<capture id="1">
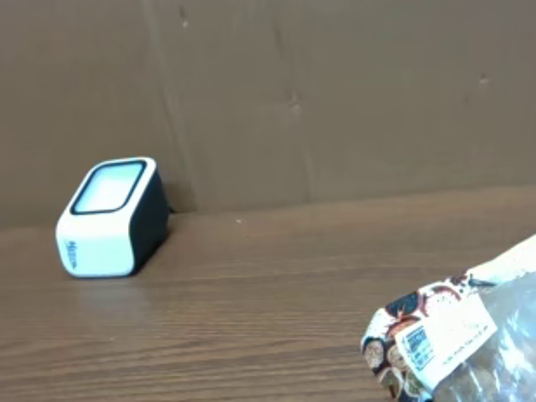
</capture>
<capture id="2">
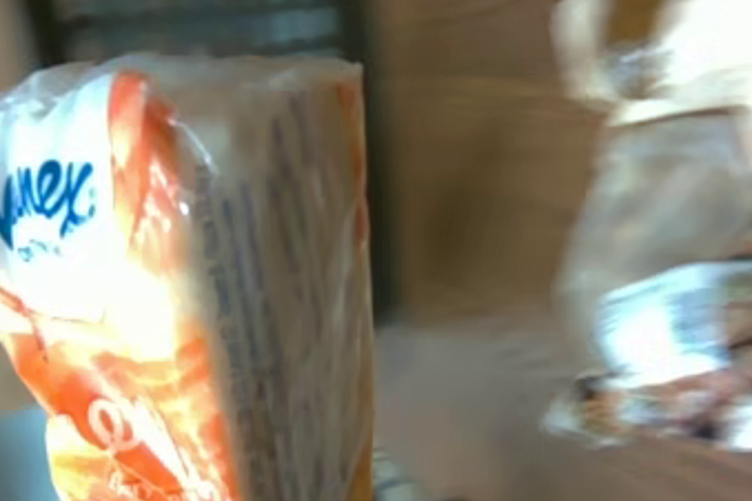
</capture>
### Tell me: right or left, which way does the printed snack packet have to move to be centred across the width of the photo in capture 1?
Left

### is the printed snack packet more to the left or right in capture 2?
Left

